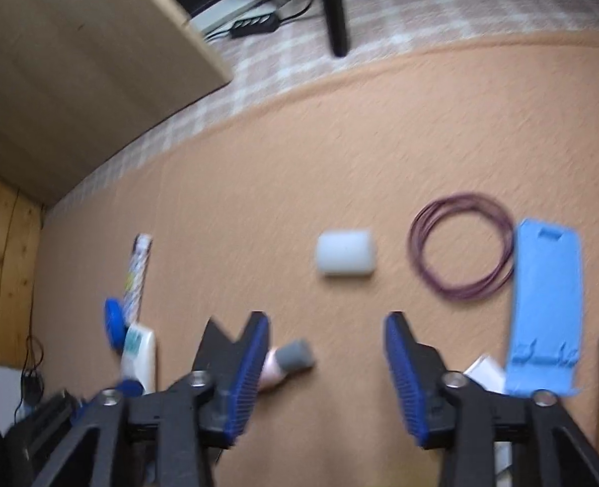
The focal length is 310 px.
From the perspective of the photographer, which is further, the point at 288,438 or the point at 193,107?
the point at 193,107

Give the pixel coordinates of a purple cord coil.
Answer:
(463,246)

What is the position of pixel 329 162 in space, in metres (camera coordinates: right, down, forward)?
(0.018, -0.049, 0.184)

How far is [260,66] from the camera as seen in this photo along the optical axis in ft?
0.818

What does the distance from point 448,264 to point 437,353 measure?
61 mm

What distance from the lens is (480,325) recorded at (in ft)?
0.402

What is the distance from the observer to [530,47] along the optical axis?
0.128 metres

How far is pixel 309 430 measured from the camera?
6.03 inches

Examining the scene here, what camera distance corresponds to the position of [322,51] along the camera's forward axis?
0.216 meters

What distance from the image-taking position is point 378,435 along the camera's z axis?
0.439ft

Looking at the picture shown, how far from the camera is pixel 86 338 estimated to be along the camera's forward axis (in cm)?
31.4

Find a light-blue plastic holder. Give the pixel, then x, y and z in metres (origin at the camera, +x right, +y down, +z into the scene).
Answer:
(546,303), at (0.102, 0.026, 0.097)

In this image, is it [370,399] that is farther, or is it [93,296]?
[93,296]

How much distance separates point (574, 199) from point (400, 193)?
0.096 m

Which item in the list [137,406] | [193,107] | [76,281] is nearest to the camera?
[137,406]

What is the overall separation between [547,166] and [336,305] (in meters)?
0.136

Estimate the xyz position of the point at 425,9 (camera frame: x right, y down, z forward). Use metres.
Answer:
(0.094, -0.185, 0.177)

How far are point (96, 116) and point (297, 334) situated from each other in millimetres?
353

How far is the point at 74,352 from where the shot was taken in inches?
13.14
